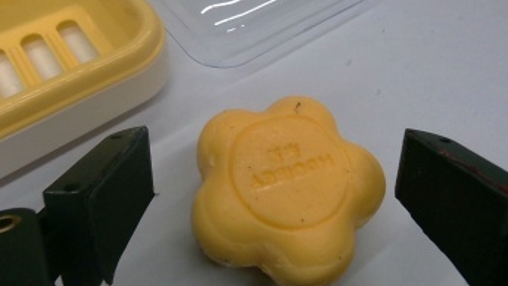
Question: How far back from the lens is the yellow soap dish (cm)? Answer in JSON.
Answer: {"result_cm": 15.6}

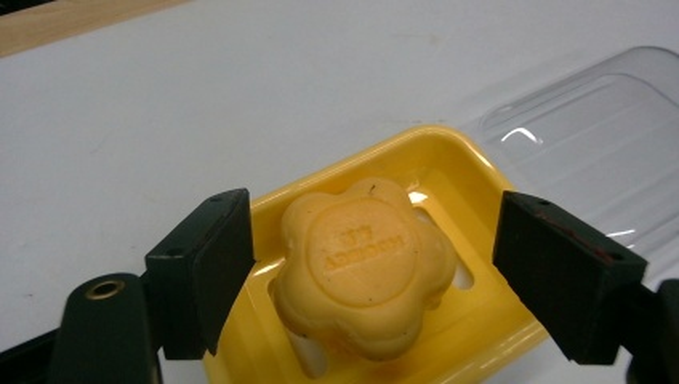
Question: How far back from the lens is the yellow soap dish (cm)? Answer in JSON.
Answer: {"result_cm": 13.5}

